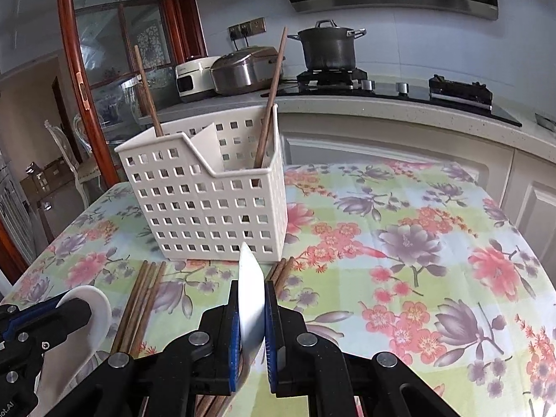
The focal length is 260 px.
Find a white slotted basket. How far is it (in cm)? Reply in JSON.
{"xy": [201, 200], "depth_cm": 23.5}
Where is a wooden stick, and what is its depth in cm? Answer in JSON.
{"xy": [275, 84], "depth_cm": 23.3}
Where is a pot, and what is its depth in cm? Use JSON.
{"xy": [328, 48], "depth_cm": 67.7}
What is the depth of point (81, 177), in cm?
210.3
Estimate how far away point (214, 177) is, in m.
0.218
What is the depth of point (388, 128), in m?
0.529
